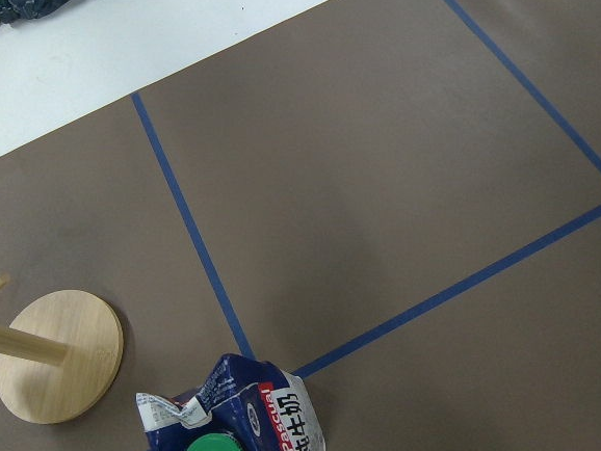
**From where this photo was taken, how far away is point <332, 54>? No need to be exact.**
59 cm

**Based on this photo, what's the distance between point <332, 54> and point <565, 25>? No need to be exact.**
27 cm

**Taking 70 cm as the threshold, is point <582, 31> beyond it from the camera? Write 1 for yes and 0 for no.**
0

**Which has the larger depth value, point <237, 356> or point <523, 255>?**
point <523, 255>

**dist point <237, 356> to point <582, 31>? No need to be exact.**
54 cm

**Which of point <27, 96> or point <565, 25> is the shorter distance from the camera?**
point <565, 25>

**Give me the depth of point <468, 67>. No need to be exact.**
55 cm

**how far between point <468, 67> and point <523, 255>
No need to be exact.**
23 cm

